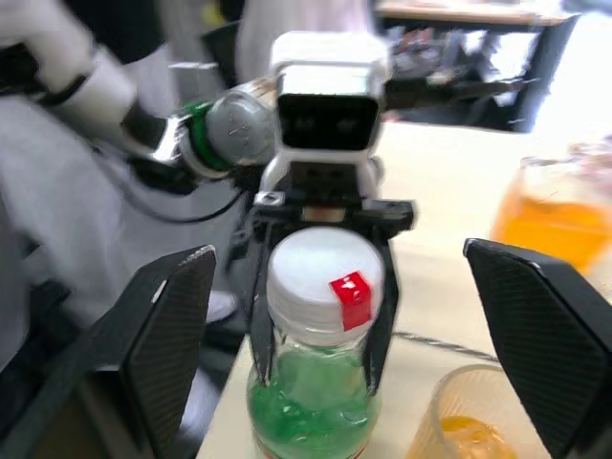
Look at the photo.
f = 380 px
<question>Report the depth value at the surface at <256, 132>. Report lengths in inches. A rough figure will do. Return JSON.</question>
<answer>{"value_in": 11}</answer>
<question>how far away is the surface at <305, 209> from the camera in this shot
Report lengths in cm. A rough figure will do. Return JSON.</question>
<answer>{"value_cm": 18}</answer>
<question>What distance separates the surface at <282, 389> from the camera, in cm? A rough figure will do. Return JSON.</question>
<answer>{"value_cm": 15}</answer>
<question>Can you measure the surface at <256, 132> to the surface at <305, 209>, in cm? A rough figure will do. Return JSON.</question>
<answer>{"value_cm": 14}</answer>
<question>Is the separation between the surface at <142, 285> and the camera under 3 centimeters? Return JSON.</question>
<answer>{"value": false}</answer>
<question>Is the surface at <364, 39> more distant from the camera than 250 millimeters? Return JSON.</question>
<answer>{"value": false}</answer>
